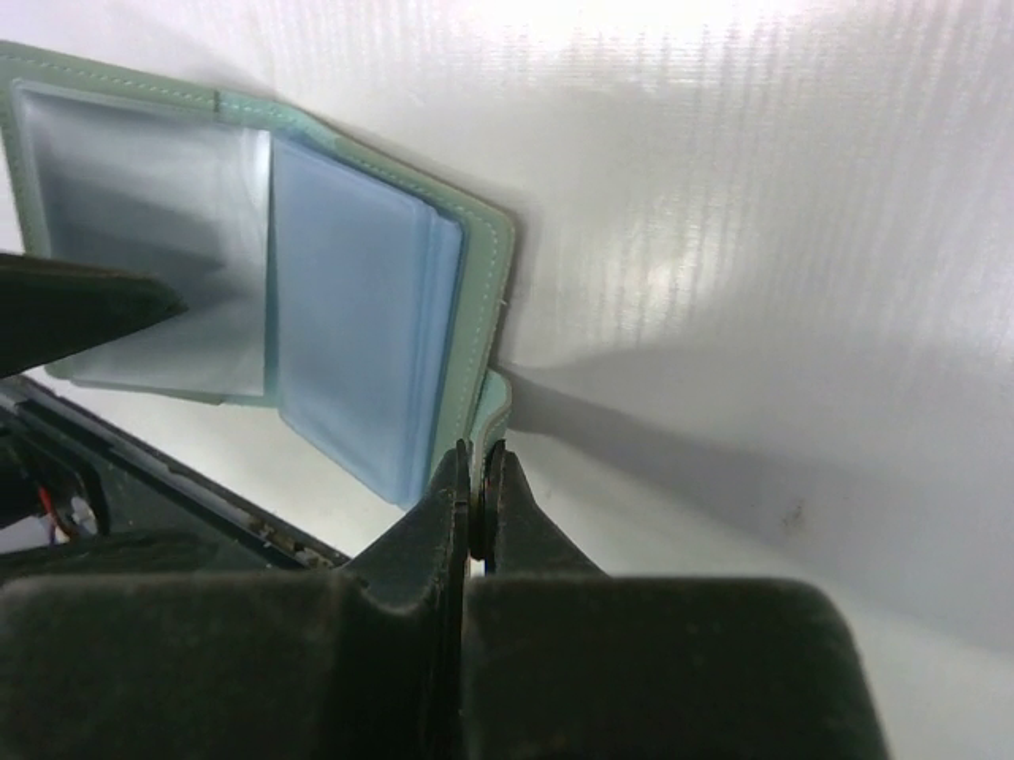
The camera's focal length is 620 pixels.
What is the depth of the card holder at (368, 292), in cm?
16.6
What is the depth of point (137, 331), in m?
0.17
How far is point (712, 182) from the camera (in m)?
0.12
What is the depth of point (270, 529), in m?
0.30
